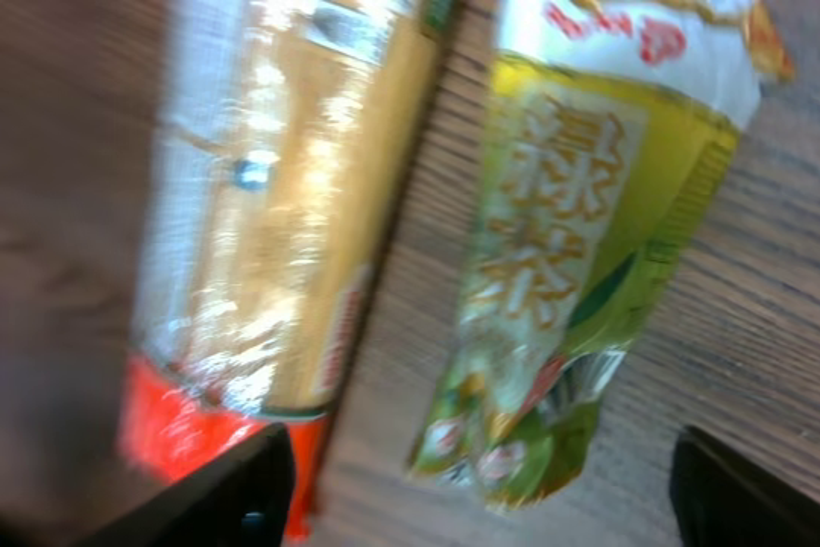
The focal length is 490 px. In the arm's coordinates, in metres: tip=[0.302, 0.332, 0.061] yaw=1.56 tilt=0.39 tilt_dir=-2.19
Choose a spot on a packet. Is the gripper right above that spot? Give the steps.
Packet: at (299, 76)
Going straight down, the gripper lands at: (506, 408)
Offset right in the picture ~ -0.067 m
Offset up in the picture ~ 0.078 m
Picture right, in the arm's axes = (cos(yaw), sin(yaw)) = (cos(1.56), sin(1.56)) = (0.011, 1.000)
Picture up, in the arm's axes = (-sin(yaw), cos(yaw)) = (-1.000, 0.011)
Move = offset right * picture right + offset up * picture up = -0.067 * (0.011, 1.000) + 0.078 * (-1.000, 0.011) = (-0.079, -0.066) m
Goal = tip + move = (0.302, 0.332) + (-0.079, -0.066) = (0.223, 0.266) m
Distance to move = sqrt((-0.079)**2 + (-0.066)**2) = 0.103 m
Lined up (within 0.02 m)? 0.103 >= 0.02, so no
